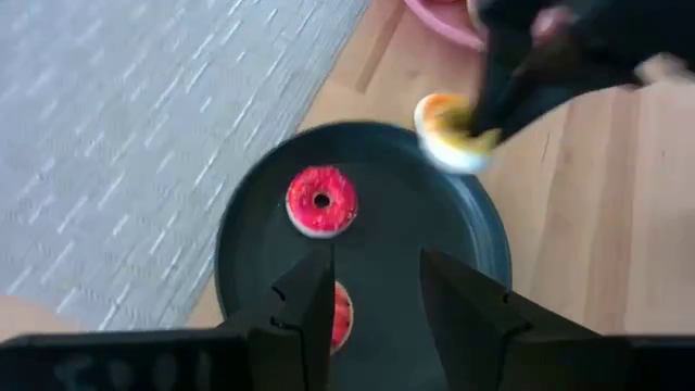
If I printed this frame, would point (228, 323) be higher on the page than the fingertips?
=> Nope.
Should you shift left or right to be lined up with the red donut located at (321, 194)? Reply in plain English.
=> To grasp the red donut located at (321, 194), the jaws have to slide left.
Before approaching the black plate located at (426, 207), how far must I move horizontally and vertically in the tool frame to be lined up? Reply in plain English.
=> To center the black plate located at (426, 207) on the tool axis, the gripper moves 5.1 centimetres right and 5.0 centimetres down.
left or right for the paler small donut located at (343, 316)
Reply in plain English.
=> To bring the tool in line with the paler small donut located at (343, 316), nudge it left.
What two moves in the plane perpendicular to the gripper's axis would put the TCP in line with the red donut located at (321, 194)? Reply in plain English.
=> To line the gripper up with the red donut located at (321, 194) in its own frame, it should move 3.2 centimetres left and 3.3 centimetres down.
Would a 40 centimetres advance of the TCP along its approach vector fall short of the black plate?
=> Nope
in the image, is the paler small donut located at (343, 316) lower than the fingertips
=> Yep.
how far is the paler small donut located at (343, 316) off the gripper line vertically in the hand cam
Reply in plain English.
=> Looking through the wrist camera, the vertical separation between the gripper's forward line and the paler small donut located at (343, 316) is 9.8 centimetres down.
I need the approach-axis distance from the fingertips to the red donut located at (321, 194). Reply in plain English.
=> The axial distance from the jaws to the red donut located at (321, 194) is 15.6 centimetres.
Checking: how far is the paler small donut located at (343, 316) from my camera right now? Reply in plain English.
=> From the viewpoint of this photo, the paler small donut located at (343, 316) is 23.4 centimetres away.
